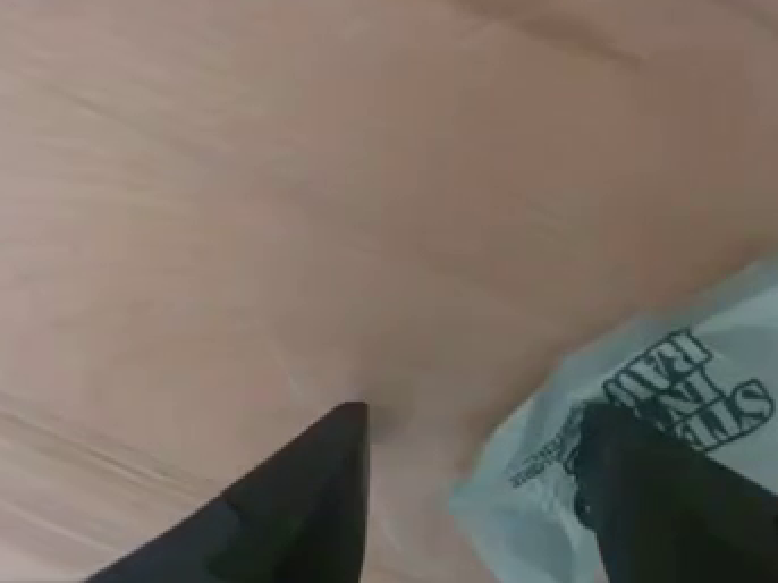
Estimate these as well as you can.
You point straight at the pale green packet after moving three centimetres right and one centimetre up.
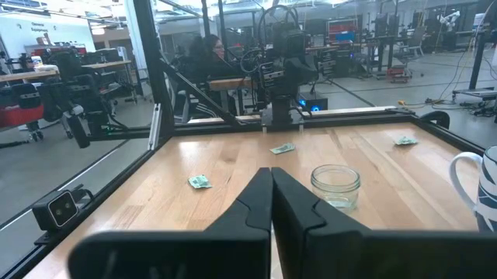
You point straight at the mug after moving twenty-six centimetres right and twelve centimetres down.
